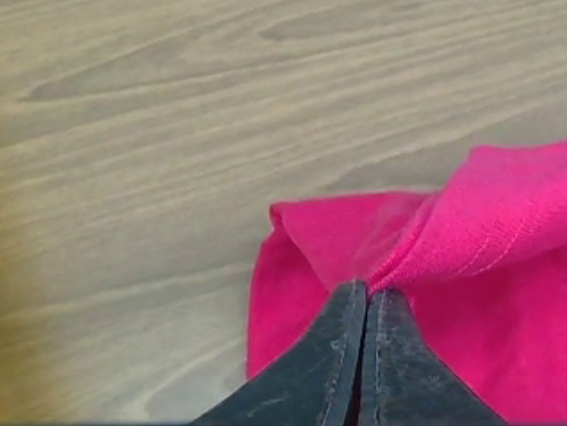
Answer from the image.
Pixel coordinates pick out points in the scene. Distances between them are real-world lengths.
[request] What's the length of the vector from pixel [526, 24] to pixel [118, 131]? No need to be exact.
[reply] Pixel [118, 131] lies at a distance from pixel [526, 24] of about 9 inches.
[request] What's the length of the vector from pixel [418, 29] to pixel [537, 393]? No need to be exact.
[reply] Pixel [537, 393] lies at a distance from pixel [418, 29] of about 8 inches.
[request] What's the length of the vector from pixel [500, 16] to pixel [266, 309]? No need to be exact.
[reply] Pixel [266, 309] lies at a distance from pixel [500, 16] of about 8 inches.
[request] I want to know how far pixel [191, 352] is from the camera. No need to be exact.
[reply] Relative to the camera, pixel [191, 352] sits at a depth of 12 inches.
